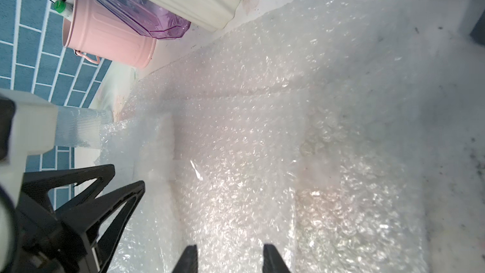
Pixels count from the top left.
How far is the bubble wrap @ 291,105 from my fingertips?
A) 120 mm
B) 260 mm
A)
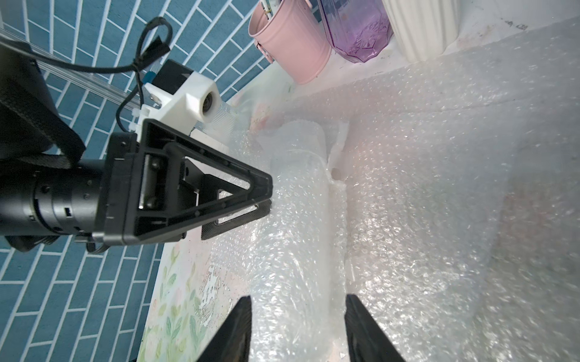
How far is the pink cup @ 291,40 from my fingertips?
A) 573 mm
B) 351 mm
B)
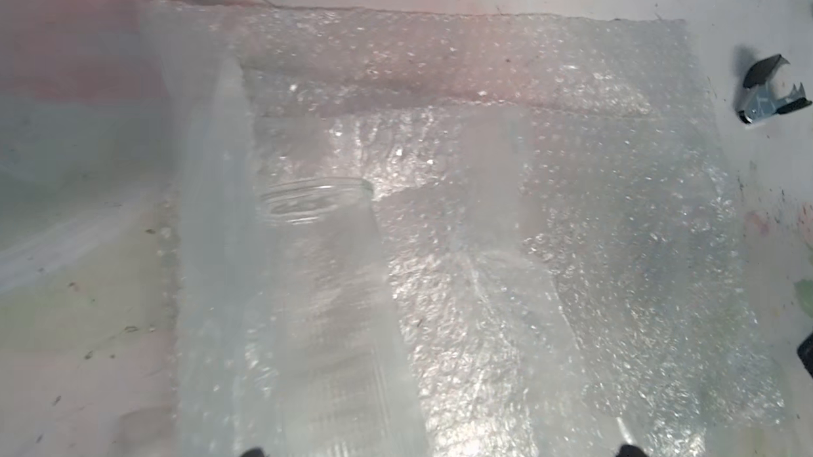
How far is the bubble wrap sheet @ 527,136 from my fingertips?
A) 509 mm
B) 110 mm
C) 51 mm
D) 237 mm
D)
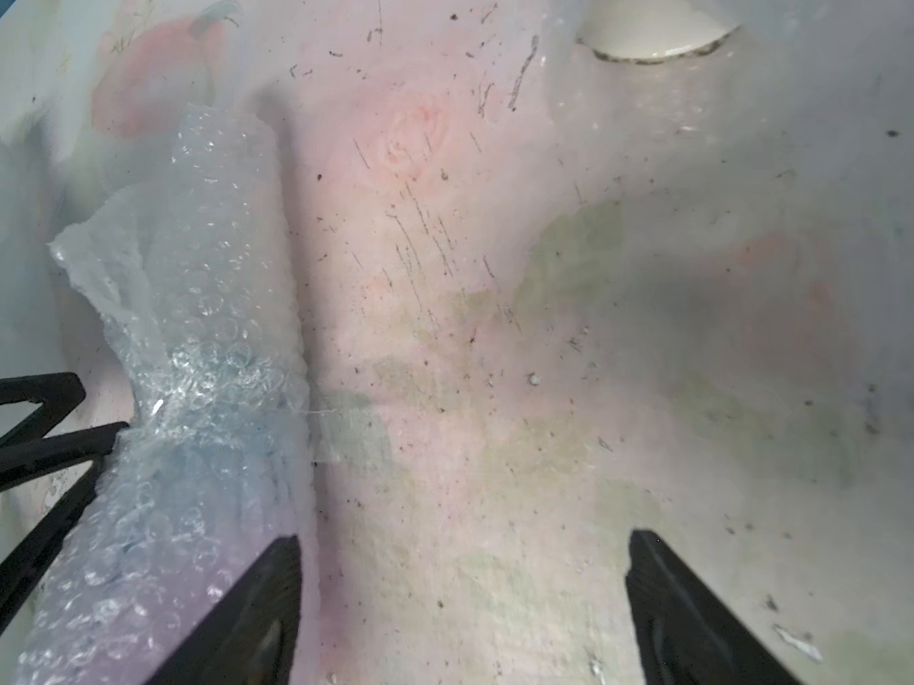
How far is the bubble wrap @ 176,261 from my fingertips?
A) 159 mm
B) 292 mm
A)
